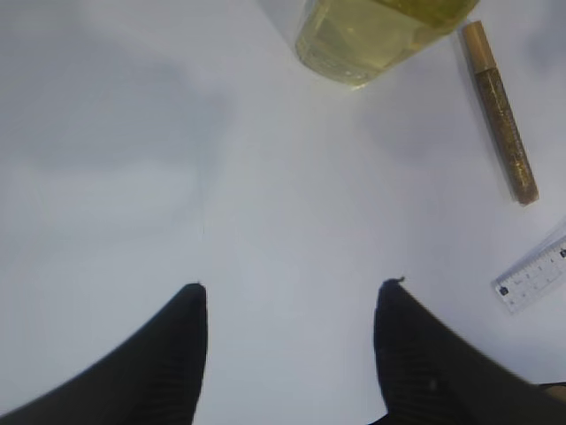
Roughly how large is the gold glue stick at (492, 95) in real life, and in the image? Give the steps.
True size ≈ 12.9 cm
Endpoints: (469, 24), (529, 204)
Size in the image = √((529 − 469)² + (204 − 24)²) = 190 px
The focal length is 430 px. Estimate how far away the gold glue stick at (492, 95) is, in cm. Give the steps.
Depth = focal length × true size / size in the image = 430 × 12.9 / 190 = 29.2 cm
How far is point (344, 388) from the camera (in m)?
0.306
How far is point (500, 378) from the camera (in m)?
0.075
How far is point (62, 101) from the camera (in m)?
0.269
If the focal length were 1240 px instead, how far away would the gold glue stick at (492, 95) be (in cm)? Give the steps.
Depth = focal length × true size / size in the image = 1240 × 12.9 / 190 = 84.2 cm
